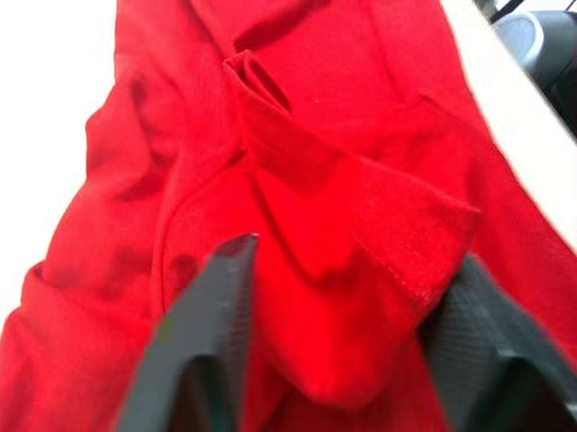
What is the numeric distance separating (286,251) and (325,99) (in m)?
0.08

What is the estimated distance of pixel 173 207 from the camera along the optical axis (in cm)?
12.6

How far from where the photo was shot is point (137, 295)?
11.7 cm

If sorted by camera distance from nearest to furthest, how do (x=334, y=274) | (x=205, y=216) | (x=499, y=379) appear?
(x=499, y=379)
(x=334, y=274)
(x=205, y=216)

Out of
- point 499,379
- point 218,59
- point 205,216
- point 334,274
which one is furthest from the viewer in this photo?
point 218,59

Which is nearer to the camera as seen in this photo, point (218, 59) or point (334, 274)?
point (334, 274)

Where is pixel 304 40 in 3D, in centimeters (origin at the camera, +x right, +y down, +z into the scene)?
(0.8, -8.6, 17.5)

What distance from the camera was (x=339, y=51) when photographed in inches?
6.75

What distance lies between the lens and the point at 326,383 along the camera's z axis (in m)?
0.08

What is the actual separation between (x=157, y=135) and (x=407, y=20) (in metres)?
0.13

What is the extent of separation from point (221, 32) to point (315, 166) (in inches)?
3.75

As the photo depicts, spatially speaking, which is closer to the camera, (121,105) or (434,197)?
(434,197)

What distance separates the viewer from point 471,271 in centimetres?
6.5

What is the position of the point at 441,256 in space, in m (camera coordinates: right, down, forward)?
(0.028, 0.008, 0.065)

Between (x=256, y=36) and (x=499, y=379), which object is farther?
(x=256, y=36)

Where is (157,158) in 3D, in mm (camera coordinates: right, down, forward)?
(-53, -23, 142)

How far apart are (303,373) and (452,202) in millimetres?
51

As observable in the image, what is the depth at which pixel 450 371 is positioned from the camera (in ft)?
0.22

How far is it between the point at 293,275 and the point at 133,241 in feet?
0.20

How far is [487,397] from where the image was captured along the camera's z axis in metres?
0.06

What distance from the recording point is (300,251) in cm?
10.6

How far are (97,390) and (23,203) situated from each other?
13.5 cm

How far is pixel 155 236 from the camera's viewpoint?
0.403 feet
